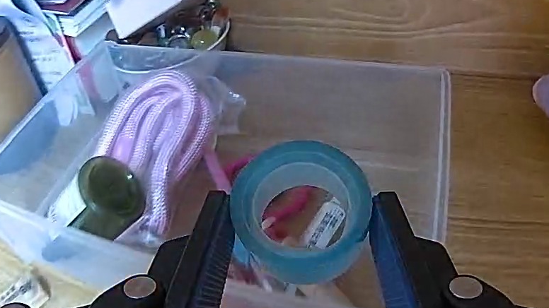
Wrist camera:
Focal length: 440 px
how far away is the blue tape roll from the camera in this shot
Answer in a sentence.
The blue tape roll sits about 0.122 metres away.
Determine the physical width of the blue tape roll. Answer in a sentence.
My estimate is 0.040 metres.
